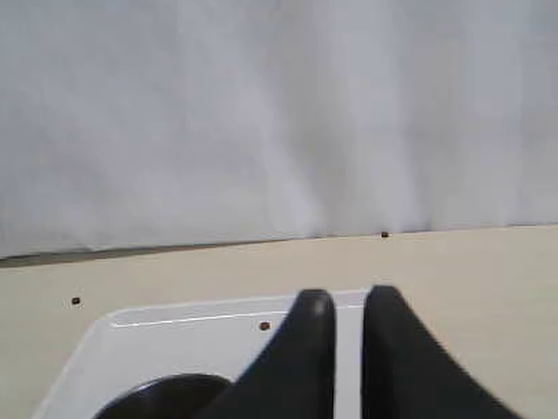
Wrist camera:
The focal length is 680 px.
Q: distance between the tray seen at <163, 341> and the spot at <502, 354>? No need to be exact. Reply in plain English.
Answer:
Straight line: 27 cm.
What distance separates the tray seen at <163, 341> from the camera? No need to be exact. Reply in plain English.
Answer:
Somewhere near 58 cm.
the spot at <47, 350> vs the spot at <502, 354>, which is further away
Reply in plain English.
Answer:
The spot at <47, 350> lies farther out.
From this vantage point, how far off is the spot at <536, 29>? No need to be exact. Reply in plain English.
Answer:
The camera is 62 cm from the spot at <536, 29>.
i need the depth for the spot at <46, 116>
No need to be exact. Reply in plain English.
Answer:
The spot at <46, 116> sits about 70 cm away.
